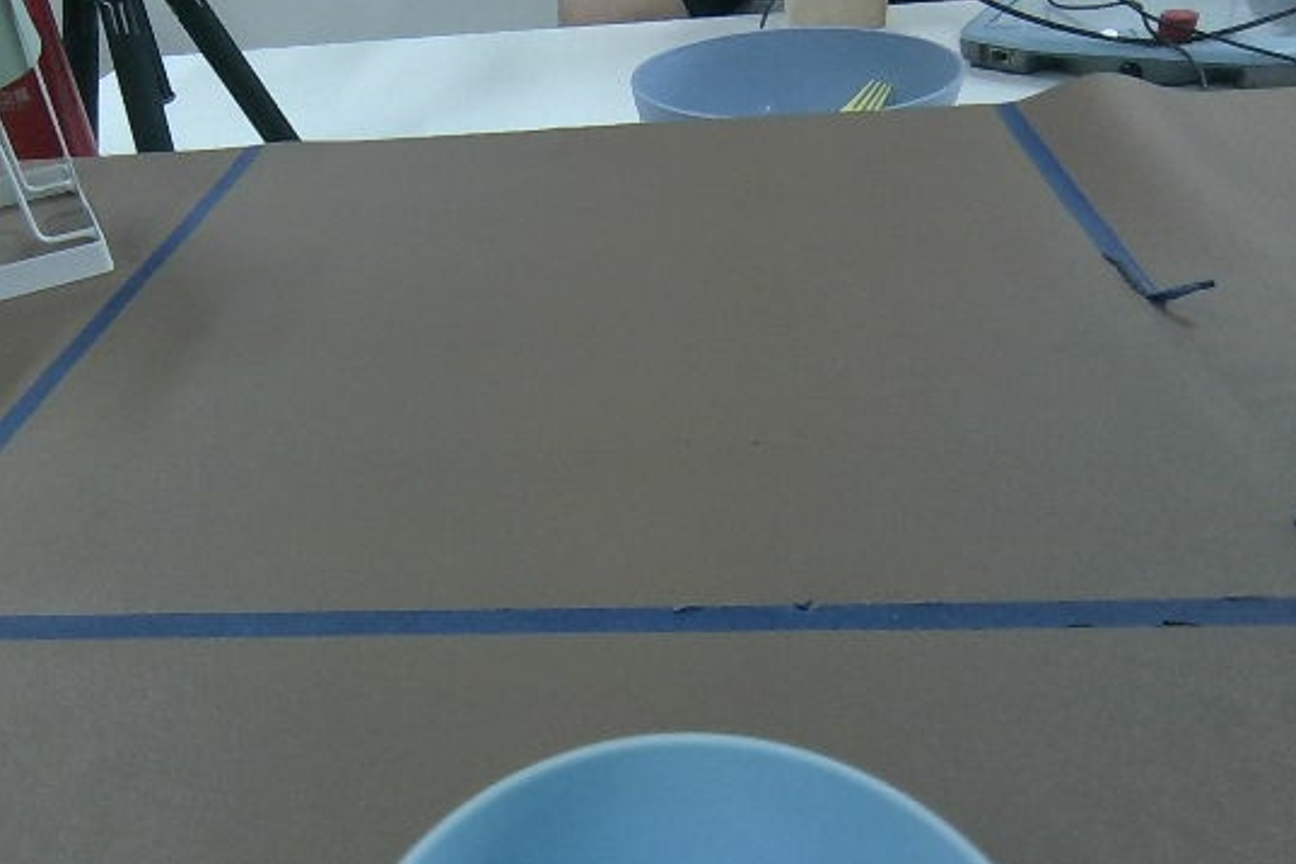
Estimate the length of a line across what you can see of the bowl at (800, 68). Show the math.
True span ≈ 19.6 cm
Edge pixels: (630, 79), (961, 63)
Span in pixels = √((961 - 630)² + (79 - 63)²) = 331 px
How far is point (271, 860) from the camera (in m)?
0.239
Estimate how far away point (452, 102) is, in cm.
99.8
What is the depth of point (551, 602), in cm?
29.8
